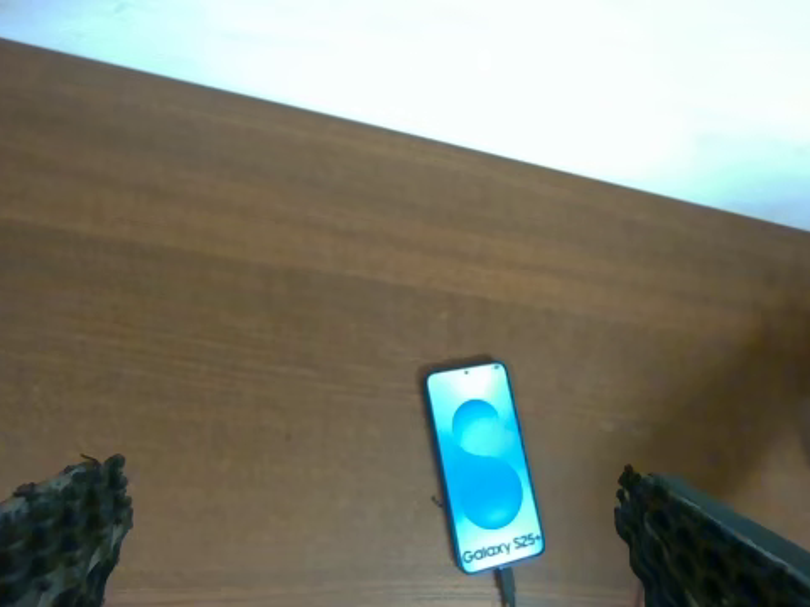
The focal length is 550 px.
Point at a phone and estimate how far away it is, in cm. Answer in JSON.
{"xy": [496, 537], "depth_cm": 43.2}
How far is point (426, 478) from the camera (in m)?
0.438
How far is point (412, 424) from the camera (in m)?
0.446
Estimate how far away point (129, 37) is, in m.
0.422
